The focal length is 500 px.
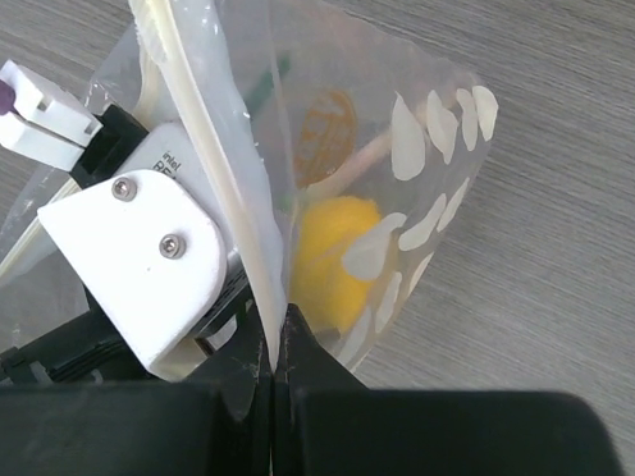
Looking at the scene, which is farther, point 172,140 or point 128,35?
point 128,35

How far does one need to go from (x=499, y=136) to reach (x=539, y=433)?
0.298 meters

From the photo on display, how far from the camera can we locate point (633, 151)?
0.297m

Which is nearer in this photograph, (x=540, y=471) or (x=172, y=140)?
(x=540, y=471)

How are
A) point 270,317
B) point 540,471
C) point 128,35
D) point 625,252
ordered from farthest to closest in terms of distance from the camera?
1. point 128,35
2. point 625,252
3. point 270,317
4. point 540,471

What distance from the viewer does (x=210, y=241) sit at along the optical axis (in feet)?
0.370

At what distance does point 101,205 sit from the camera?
0.374ft

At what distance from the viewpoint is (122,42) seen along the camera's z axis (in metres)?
0.335

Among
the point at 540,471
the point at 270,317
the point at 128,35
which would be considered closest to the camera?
the point at 540,471

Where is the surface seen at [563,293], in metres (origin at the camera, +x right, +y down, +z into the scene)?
(0.146, 0.033, 0.305)

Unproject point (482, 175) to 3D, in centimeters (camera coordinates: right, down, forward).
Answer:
(9.8, -3.7, 30.9)

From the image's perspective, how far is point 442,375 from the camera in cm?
31.7

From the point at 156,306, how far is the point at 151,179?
29 millimetres

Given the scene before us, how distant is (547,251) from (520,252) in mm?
15

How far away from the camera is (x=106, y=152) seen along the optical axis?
0.128m

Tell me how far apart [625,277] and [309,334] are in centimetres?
26.1

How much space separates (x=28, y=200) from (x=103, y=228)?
11.11 inches

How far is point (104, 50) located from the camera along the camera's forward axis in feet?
1.119

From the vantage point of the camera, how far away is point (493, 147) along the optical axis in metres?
0.307

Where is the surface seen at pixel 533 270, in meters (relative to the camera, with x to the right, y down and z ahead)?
(0.129, 0.020, 0.307)

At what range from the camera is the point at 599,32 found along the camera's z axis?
0.973 feet

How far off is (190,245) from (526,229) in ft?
0.810

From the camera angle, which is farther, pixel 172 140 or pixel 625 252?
pixel 625 252
